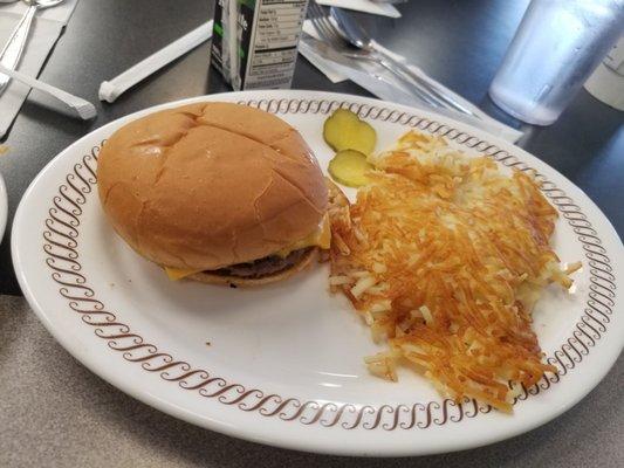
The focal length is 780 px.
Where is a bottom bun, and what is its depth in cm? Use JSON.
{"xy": [256, 280], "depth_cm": 37.4}
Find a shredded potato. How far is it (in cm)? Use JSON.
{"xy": [447, 267], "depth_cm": 36.9}
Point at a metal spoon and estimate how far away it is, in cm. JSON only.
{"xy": [405, 70], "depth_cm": 53.9}
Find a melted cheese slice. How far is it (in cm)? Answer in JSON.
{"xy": [307, 241], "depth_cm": 37.9}
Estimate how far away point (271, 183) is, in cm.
35.1
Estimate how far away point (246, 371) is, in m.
0.34
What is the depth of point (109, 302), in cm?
34.5
